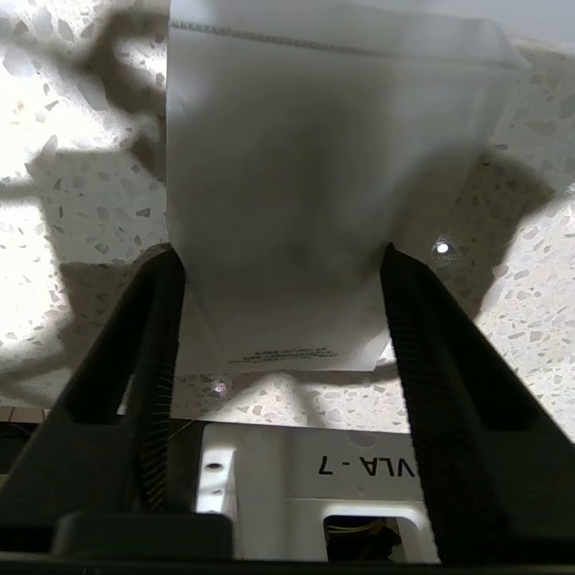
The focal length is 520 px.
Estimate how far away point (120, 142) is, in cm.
11.2
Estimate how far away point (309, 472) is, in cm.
31.1
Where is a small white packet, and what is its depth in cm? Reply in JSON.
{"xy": [335, 97], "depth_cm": 10.9}
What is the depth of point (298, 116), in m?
0.11
